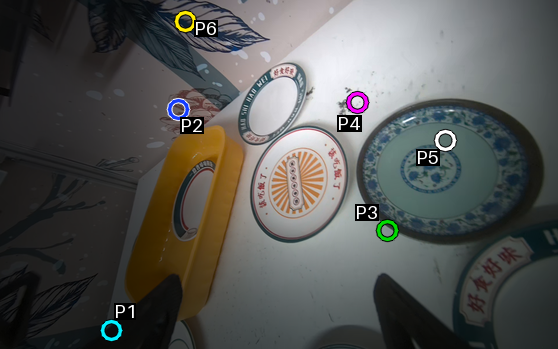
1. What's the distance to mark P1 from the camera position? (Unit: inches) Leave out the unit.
2.4
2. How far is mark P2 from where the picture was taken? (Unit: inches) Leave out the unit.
22.5
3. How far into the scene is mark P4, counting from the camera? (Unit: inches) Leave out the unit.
12.1
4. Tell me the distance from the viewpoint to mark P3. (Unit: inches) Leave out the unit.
9.1
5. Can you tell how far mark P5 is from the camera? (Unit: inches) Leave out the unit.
8.7
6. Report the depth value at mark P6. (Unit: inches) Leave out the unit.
15.8
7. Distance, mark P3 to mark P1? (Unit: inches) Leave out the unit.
9.8
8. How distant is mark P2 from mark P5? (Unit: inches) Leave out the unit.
24.0
